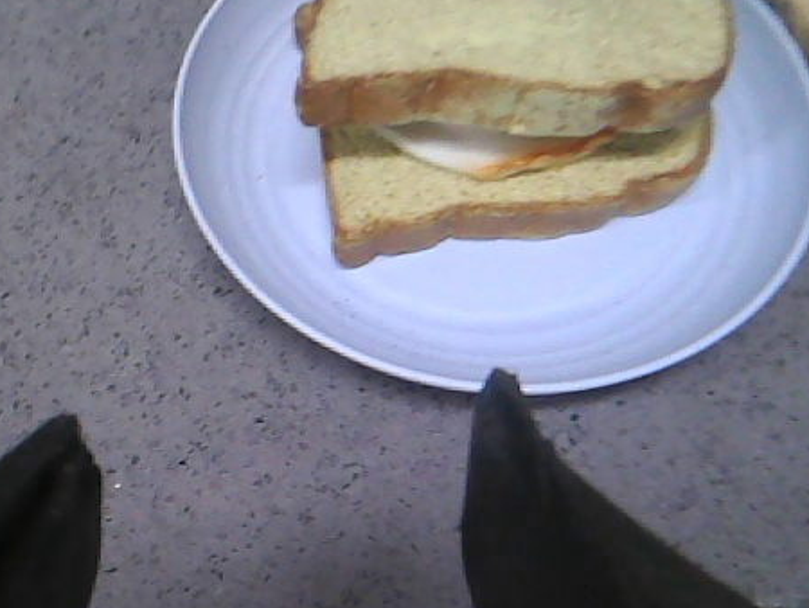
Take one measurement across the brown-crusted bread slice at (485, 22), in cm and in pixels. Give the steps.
True span: about 15.5 cm
Edges: (299, 15), (732, 33)
Span in pixels = sqrt((732 - 299)^2 + (33 - 15)^2) = 433 px
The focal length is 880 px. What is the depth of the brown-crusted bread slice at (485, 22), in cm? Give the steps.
Distance from the camera = focal length * true span / span in pixels = 880 * 15.5 / 433 = 31.5 cm
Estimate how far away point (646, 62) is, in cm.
27.9
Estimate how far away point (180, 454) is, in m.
0.29
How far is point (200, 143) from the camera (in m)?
0.33
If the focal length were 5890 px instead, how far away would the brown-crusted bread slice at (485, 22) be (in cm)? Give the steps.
Distance from the camera = focal length * true span / span in pixels = 5890 * 15.5 / 433 = 210.8 cm
